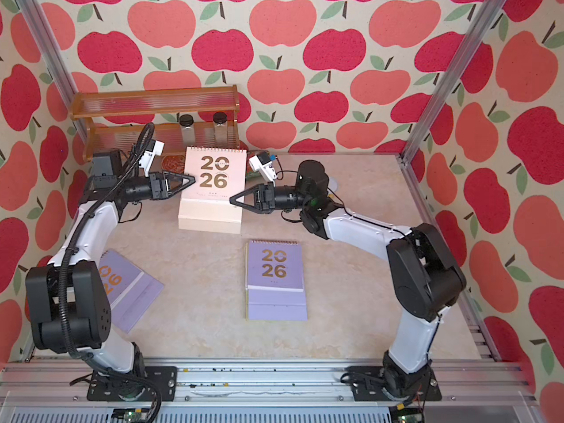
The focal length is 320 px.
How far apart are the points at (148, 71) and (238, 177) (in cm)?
48.9
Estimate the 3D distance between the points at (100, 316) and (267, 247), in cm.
53.9
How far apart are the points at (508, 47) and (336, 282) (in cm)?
75.2
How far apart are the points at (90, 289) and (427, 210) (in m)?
1.102
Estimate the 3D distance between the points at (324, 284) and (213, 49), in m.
0.758
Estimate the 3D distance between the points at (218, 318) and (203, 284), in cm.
10.3
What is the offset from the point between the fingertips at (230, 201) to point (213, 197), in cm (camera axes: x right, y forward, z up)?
-3.9, 0.2, 0.9
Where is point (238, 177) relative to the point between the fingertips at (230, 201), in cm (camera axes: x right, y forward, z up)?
2.1, 1.6, 5.8
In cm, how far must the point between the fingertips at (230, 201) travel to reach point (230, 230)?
6.9
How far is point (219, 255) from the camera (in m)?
0.969
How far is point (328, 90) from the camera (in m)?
1.070
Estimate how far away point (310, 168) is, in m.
0.706
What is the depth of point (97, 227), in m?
0.555
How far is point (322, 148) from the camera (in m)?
1.253
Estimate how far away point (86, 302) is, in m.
0.453
